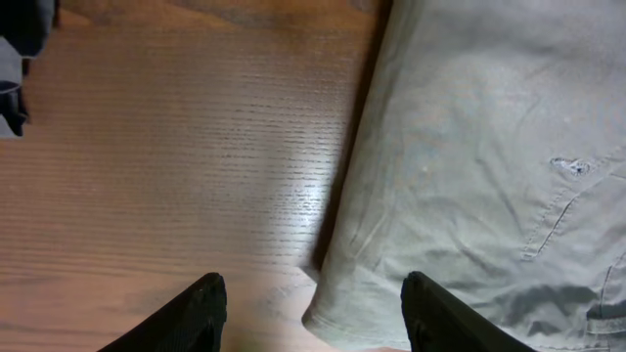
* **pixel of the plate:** Can't see any plate.
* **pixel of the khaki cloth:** (x=489, y=147)
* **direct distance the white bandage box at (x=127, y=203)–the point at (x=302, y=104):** Not in this picture.
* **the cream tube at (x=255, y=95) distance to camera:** Can't see any cream tube.
